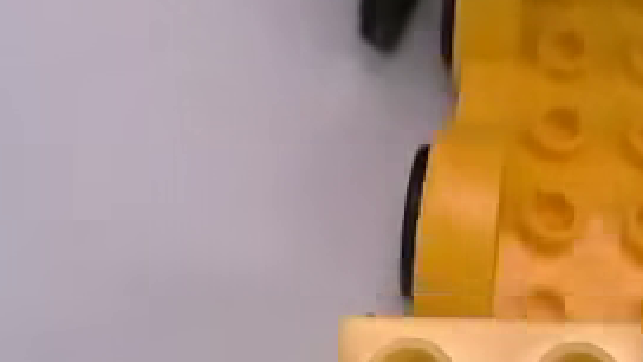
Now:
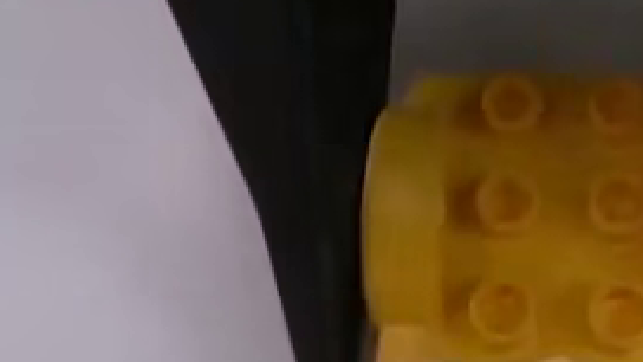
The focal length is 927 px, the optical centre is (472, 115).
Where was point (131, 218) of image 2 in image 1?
out of view
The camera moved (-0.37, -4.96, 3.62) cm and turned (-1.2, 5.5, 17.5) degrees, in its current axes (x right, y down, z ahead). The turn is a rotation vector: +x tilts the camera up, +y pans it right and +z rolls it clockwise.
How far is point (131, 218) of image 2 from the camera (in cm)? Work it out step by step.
In image 1: out of view, so can't triangulate
Depth ~ 16.3 cm
